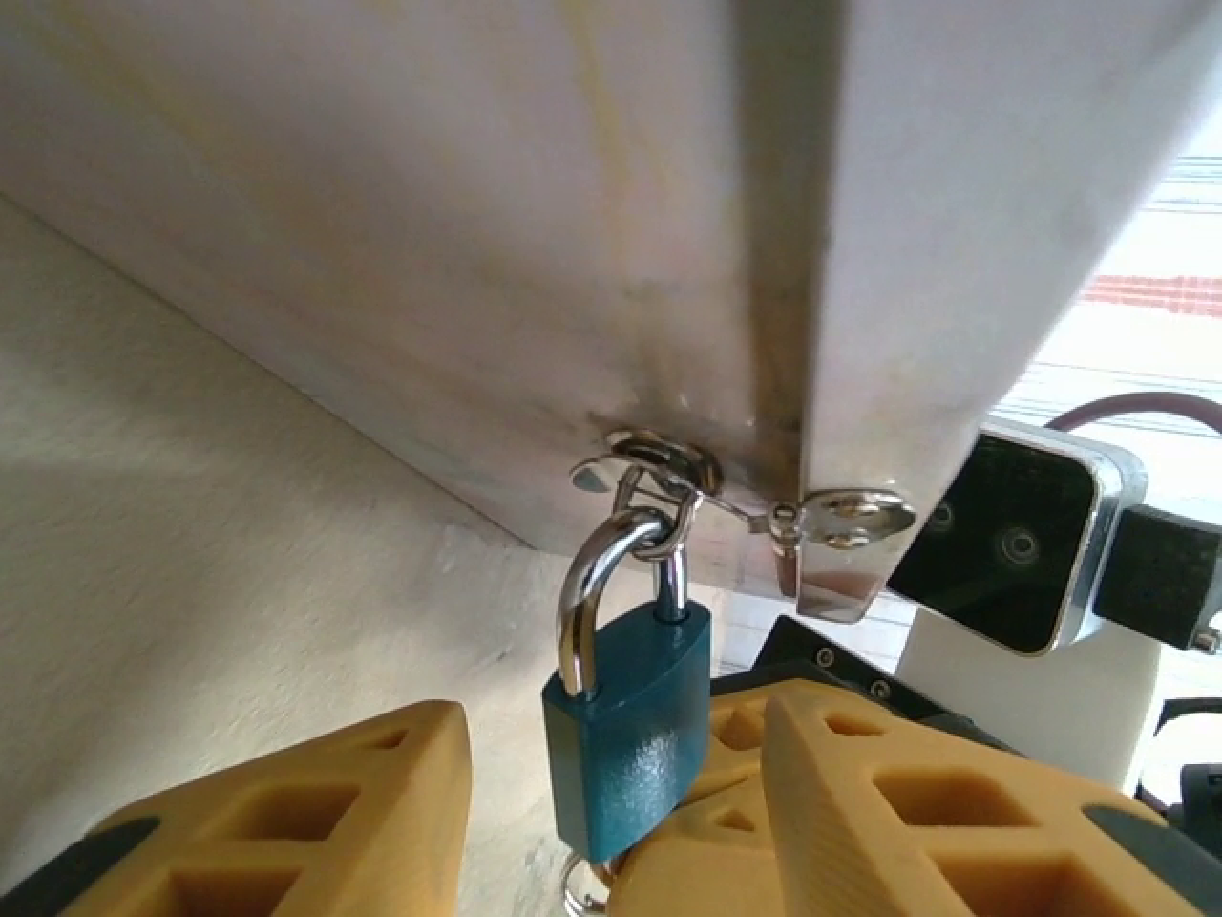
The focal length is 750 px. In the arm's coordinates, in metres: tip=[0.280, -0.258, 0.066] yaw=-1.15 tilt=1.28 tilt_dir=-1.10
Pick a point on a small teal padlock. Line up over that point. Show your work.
Small teal padlock: at (631, 734)
Spot straight below the gripper: (609, 725)
Gap right in the image: about -0.004 m
Gap up in the image: about 0.003 m
Image right, in the arm's axes = (cos(yaw), sin(yaw)) = (cos(-1.15), sin(-1.15)) = (0.408, -0.913)
Image up, in the arm's axes = (-sin(yaw), cos(yaw)) = (0.913, 0.408)
Move = gap right * image right + gap up * image up = -0.004 * (0.408, -0.913) + 0.003 * (0.913, 0.408) = (0.001, 0.005) m
New position = tip + move = (0.280, -0.258) + (0.001, 0.005) = (0.281, -0.253) m
Distance to move = sqrt(0.001^2 + 0.005^2) = 0.005 m
Already lined up (within 0.02 m)? 0.005 < 0.02, so yes
